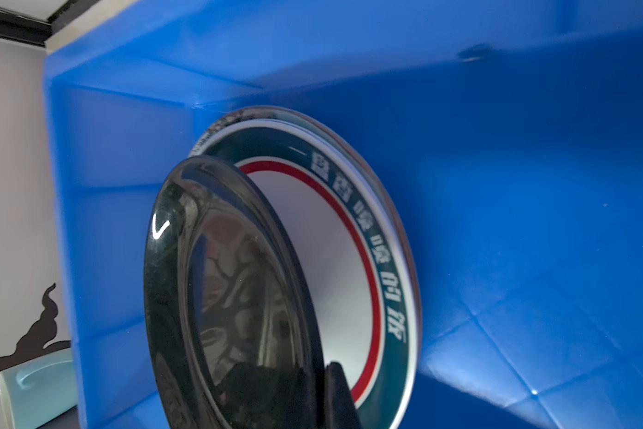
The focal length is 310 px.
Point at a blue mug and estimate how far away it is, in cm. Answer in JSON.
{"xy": [38, 385], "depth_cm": 40.5}
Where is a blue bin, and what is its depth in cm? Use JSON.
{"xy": [545, 86], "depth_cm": 12.1}
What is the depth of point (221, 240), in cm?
14.2
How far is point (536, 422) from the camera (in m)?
0.135
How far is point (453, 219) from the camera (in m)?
0.147
